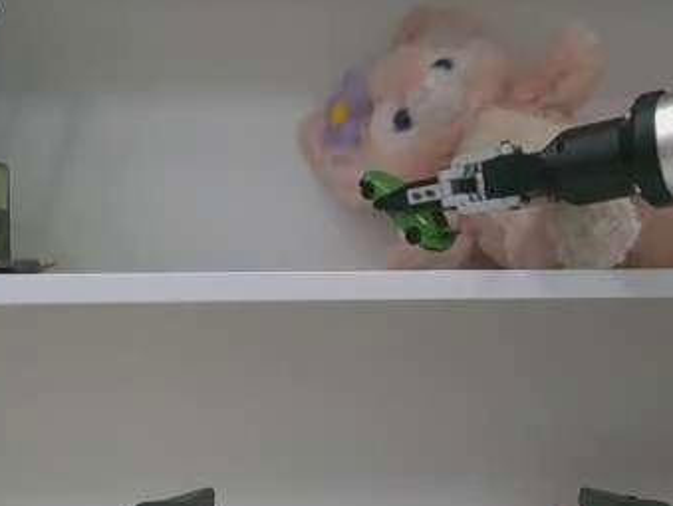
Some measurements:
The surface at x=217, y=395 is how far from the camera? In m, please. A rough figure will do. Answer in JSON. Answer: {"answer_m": 0.72}
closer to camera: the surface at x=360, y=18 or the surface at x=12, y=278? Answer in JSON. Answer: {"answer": "surface at x=12, y=278"}
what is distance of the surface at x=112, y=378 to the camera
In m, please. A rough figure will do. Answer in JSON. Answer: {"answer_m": 0.72}
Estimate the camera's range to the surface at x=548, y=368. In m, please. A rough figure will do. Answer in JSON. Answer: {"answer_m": 0.73}
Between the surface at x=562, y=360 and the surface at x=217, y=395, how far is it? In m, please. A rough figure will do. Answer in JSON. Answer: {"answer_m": 0.33}
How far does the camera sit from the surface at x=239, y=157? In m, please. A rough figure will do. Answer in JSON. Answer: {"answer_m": 0.73}
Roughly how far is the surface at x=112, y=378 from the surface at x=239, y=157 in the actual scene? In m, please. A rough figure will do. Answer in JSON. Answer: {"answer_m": 0.23}
